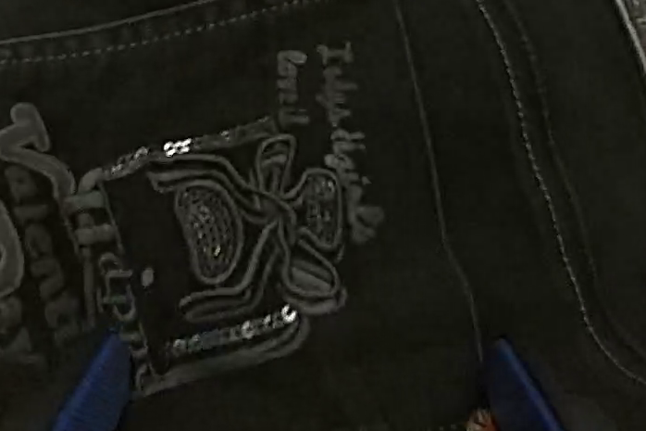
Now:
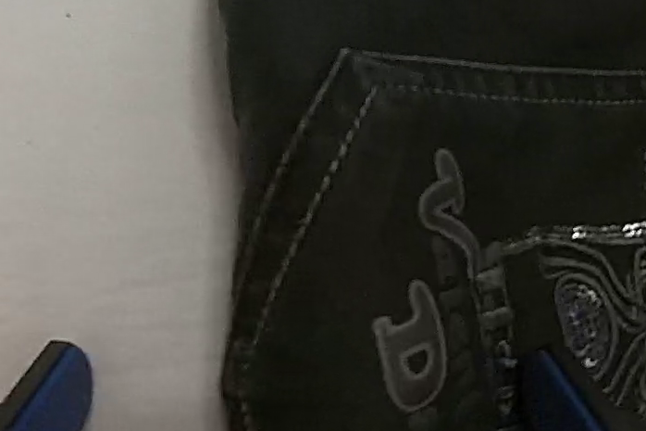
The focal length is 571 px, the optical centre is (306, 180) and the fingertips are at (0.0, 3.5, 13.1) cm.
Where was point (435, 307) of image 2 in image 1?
[8, 217]
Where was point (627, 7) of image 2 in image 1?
out of view
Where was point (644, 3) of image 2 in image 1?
out of view
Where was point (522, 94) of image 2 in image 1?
[117, 43]
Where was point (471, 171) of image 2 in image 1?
[61, 116]
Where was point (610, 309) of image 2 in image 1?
[232, 204]
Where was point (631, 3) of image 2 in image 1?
out of view
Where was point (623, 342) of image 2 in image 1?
[250, 235]
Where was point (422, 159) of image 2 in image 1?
[5, 113]
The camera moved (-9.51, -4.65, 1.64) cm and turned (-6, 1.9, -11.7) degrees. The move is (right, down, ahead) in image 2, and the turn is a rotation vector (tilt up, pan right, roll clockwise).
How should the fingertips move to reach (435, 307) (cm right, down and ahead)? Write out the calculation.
Same point in image 1: (8, 217)
Lens distortion: too large to triangulate
Estimated depth: about 11.1 cm
Right of the camera: about 2.6 cm
Down from the camera: about 2.6 cm
From the fingertips = (right, down, depth) - fingertips = (2.6, 2.6, 11.1) - (0.0, 3.5, 13.1) = (2.6, -0.9, -2.0) cm
Between the fingers? maybe
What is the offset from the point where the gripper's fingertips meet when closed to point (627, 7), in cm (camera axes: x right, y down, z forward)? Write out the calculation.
Same point in image 1: out of view, so can't triangulate
Estimated depth: about 14.2 cm
Right of the camera: about 9.4 cm
Down from the camera: about -5.0 cm
From the fingertips = (right, down, depth) - fingertips = (9.4, -5.0, 14.2) - (0.0, 3.5, 13.1) = (9.4, -8.5, 1.1) cm
Between the fingers? no
